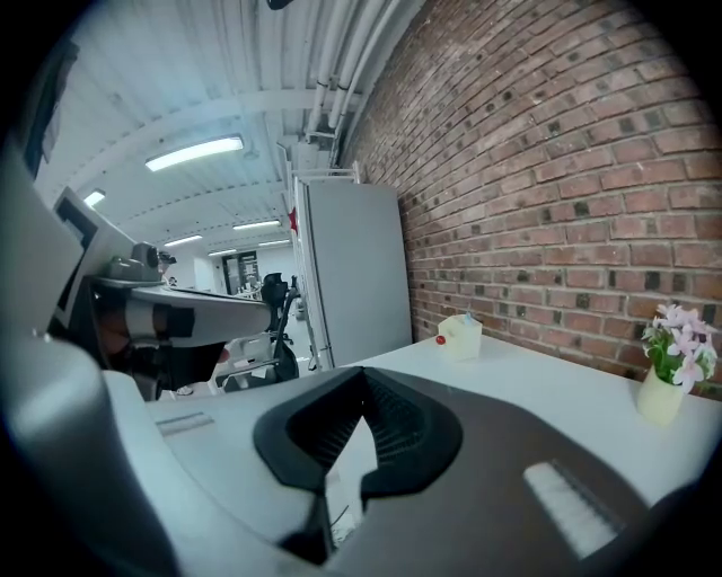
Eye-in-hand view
Input: What's the depth to point (390, 179)? In cm, please. Tell me briefly.
Output: Along the camera's viewing axis, point (390, 179) is 99.9 centimeters out.
Input: What's the depth to point (237, 387)? In cm, please. Tell me briefly.
Output: Along the camera's viewing axis, point (237, 387) is 75.3 centimeters out.
Input: What's the depth to point (316, 282)? In cm, please. Tell me briefly.
Output: Along the camera's viewing axis, point (316, 282) is 75.3 centimeters out.
Input: What's the depth to point (486, 325)? In cm, please. Tell me briefly.
Output: Along the camera's viewing axis, point (486, 325) is 55.9 centimeters out.
Input: What's the depth to point (346, 296)? In cm, please. Tell me briefly.
Output: Along the camera's viewing axis, point (346, 296) is 80.4 centimeters out.
Input: What's the depth to point (229, 265)? In cm, please. Tell me briefly.
Output: Along the camera's viewing axis, point (229, 265) is 332.1 centimeters out.
